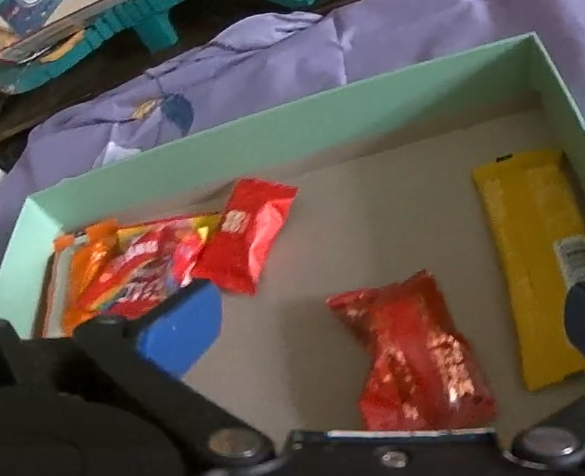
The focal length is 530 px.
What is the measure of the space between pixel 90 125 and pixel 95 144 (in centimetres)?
3.1

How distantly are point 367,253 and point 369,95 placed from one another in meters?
0.091

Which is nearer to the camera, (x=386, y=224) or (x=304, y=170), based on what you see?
(x=386, y=224)

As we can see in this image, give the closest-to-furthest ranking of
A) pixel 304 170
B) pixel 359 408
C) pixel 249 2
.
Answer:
pixel 359 408, pixel 304 170, pixel 249 2

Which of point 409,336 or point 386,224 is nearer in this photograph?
point 409,336

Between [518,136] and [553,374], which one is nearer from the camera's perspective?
[553,374]

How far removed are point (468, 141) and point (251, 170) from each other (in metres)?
0.141

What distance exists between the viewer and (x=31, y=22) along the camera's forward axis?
1.630 ft

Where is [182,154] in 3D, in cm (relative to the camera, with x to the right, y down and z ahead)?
(-7.2, -5.2, 34.2)

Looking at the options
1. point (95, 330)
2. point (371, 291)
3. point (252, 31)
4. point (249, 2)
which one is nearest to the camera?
point (95, 330)

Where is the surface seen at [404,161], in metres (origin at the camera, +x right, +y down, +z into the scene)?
(0.068, -0.047, 0.319)

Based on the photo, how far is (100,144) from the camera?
488 mm

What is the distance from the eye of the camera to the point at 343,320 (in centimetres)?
26.6

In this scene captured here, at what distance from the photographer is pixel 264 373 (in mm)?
280

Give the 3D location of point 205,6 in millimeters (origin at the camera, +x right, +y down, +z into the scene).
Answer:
(-99, -239, 526)

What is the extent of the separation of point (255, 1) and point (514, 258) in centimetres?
37.4

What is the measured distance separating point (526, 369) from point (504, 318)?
0.032 m

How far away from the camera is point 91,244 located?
37.4 cm

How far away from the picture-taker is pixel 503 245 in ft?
0.810

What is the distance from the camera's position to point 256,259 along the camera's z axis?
311 millimetres

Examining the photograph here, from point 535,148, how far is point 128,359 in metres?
0.268

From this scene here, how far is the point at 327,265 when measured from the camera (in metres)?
0.301

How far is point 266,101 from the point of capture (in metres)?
0.419
